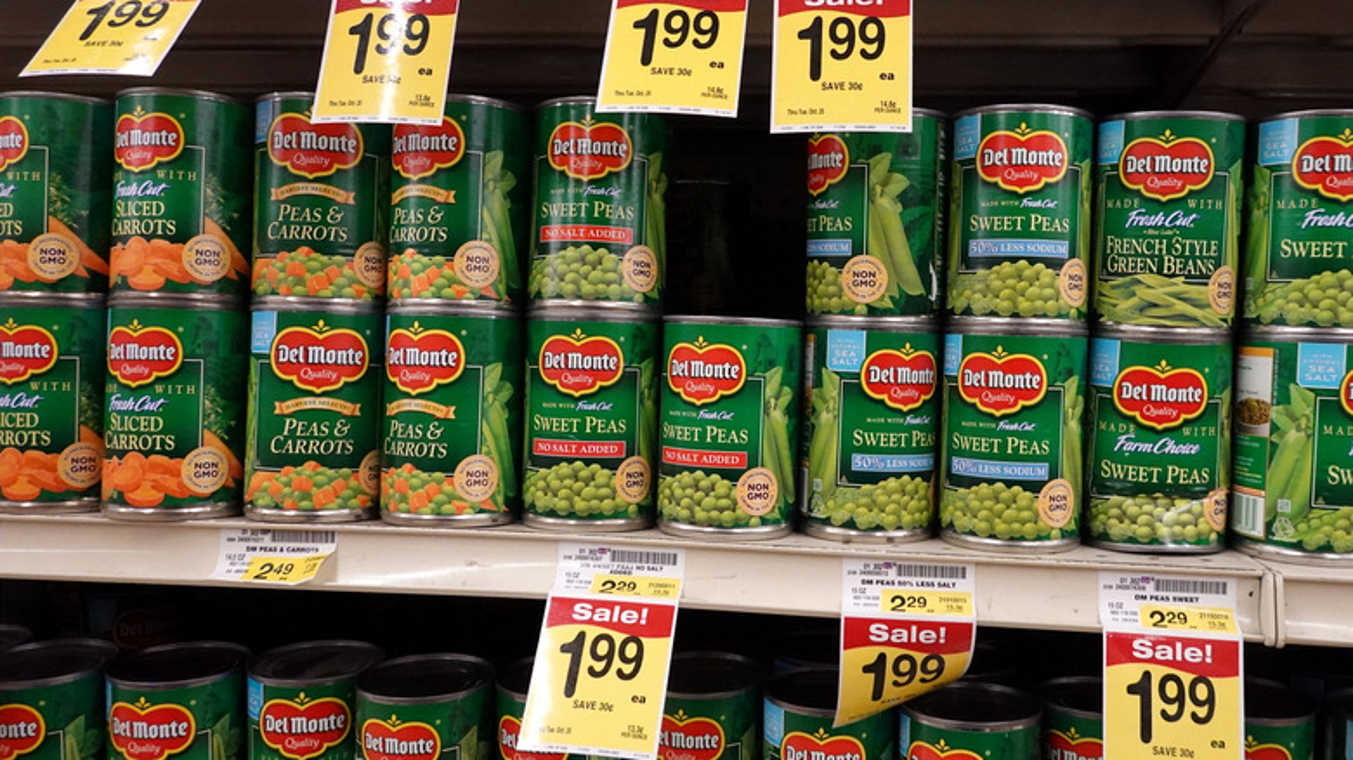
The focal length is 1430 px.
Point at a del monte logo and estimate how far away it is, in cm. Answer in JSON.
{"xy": [1166, 165], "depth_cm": 73.2}
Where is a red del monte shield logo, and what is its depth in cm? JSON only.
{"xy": [320, 358], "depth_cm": 76.7}
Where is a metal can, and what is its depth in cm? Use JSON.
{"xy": [1013, 432], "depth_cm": 73.5}
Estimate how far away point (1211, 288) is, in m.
0.730
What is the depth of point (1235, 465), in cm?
74.8
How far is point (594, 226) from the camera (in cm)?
76.2
